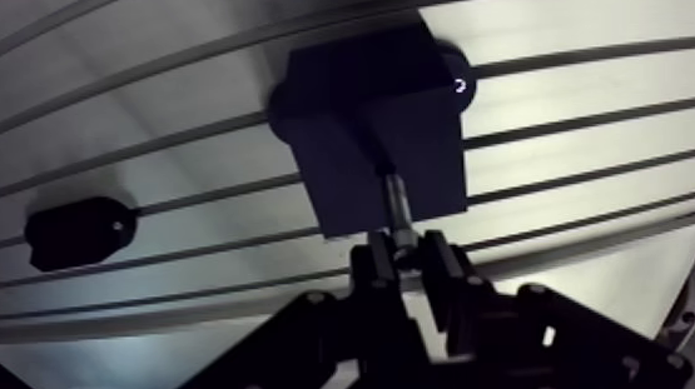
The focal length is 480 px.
**Question:** Hey, which is nearer the camera, the spot at (x=337, y=8) or the spot at (x=559, y=317)?
**Answer:** the spot at (x=559, y=317)

**Question:** Hey, which is nearer the camera, the spot at (x=519, y=232) or the spot at (x=505, y=121)?
**Answer:** the spot at (x=505, y=121)

**Question:** Hey, which is nearer the camera, the spot at (x=447, y=260) or the spot at (x=70, y=151)?
**Answer:** the spot at (x=447, y=260)

**Question:** how far apart the spot at (x=337, y=8) and the spot at (x=505, y=121)
(in mm) Roughly is fine.
**Answer:** 126 mm

**Question:** Say the depth of the spot at (x=253, y=274). (in mm) Roughly is fine.
**Answer:** 371 mm

**Question:** Distance from the spot at (x=70, y=151) to the spot at (x=519, y=232)? (in mm) Roughly is fine.
**Answer:** 329 mm

